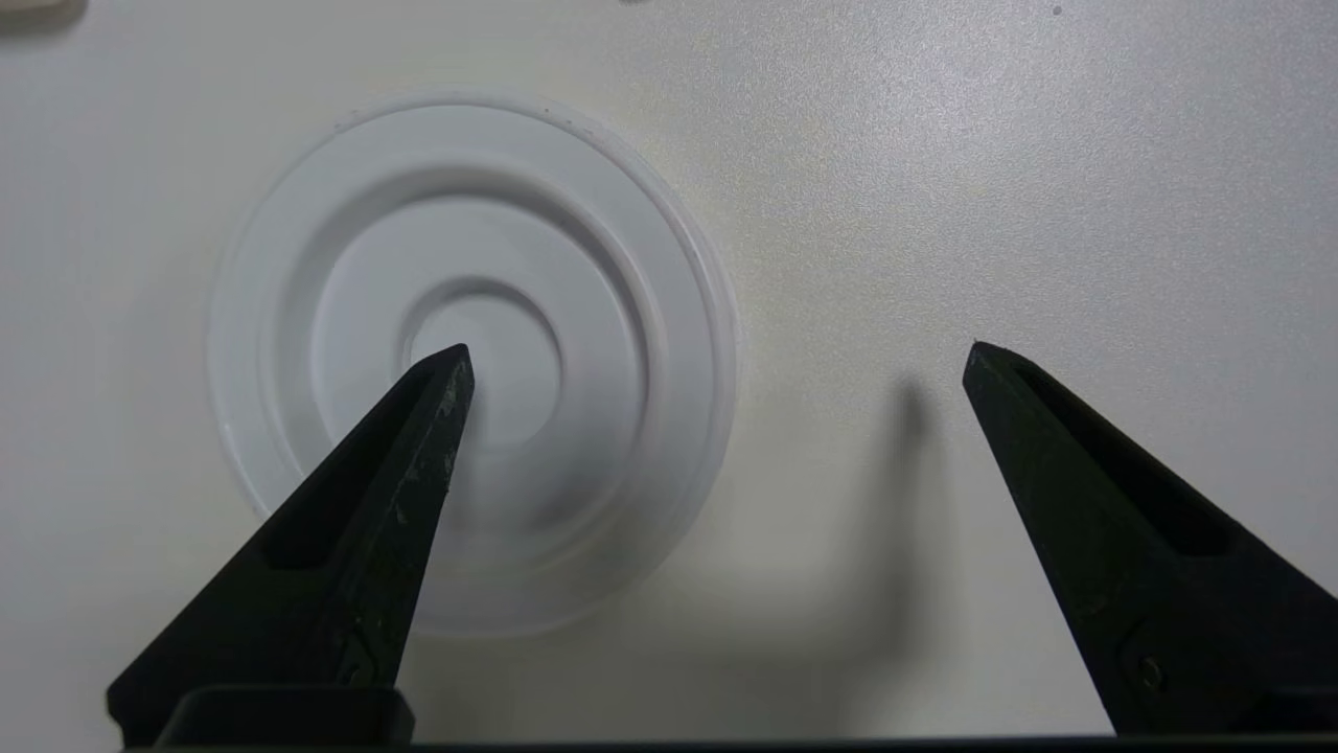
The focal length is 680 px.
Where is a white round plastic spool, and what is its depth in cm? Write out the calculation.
Location: (471, 223)
Endpoints: (263, 199), (696, 511)
Apparent size = sqrt((696 - 263)^2 + (511 - 199)^2) = 534 px
Real size ≈ 10.0 cm
Distance = focal length * real size / apparent size = 680 * 10.0 / 534 = 12.7 cm
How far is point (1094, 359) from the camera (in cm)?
14.2
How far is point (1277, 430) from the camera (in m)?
0.138
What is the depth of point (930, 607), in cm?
15.2
